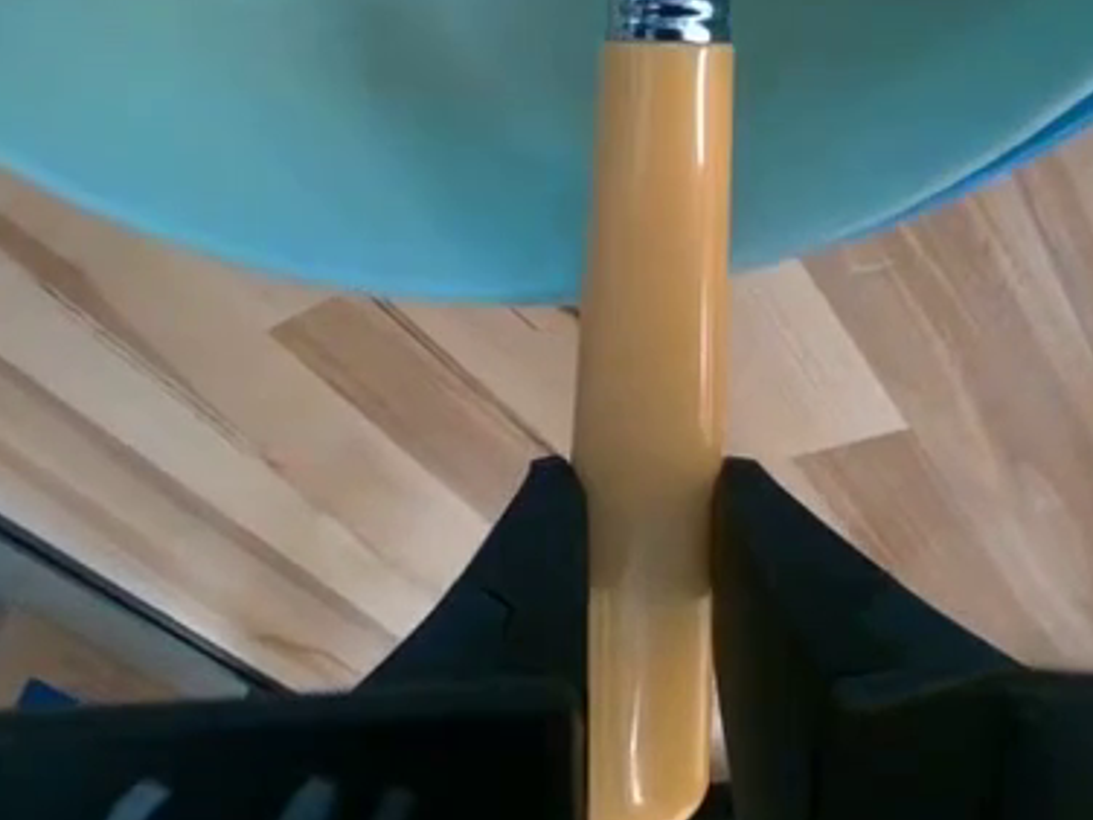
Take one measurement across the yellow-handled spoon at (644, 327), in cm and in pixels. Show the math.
True size ≈ 1.5 cm
Opposite edges: (582, 326), (728, 330)
Size in pixels = √((728 − 582)² + (330 − 326)²) = 146 px
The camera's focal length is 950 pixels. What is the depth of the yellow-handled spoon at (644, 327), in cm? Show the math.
Depth = focal length × true size / size in pixels = 950 × 1.5 / 146 = 9.8 cm
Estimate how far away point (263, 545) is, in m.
0.33
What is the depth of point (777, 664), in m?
0.07
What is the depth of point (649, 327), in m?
0.10
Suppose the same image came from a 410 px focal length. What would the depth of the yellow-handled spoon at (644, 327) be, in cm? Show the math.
Depth = focal length × true size / size in pixels = 410 × 1.5 / 146 = 4.2 cm
